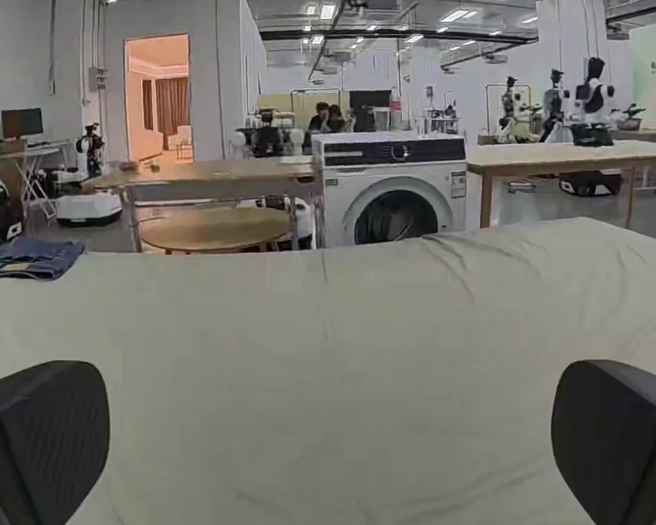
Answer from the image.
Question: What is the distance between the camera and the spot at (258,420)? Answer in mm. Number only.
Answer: 498

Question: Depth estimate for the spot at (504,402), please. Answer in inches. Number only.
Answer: 19.5

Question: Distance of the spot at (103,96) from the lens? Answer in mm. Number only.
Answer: 5394

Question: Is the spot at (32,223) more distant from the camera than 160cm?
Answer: Yes.

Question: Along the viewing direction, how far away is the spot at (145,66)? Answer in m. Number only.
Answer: 5.689

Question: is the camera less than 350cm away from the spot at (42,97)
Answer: No.

